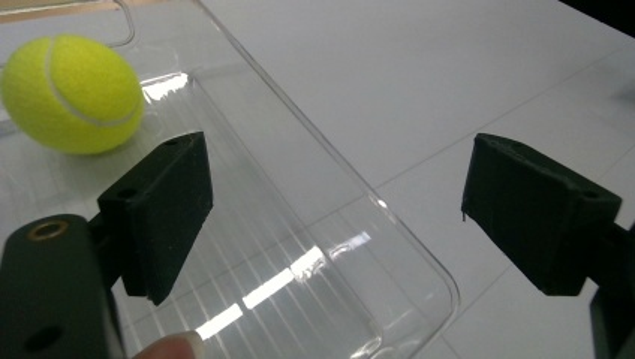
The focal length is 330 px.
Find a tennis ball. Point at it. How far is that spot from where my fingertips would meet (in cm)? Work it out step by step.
Where the fingertips would meet: at (331, 165), depth ≈ 10.8 cm
Tennis ball: at (69, 83), depth ≈ 16.4 cm
Forward = object depth - fingertip depth = 16.4 - 10.8 = 5.6 cm
Right of the fingertips ≈ -13.1 cm
Down from the fingertips ≈ -4.5 cm
Total distance = √(forward² + right² + down²) = √(5.6² + (-13.1)² + (-4.5)²) = 14.9 cm
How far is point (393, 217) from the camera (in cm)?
21.4
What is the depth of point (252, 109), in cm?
25.5
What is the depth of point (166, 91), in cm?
25.3
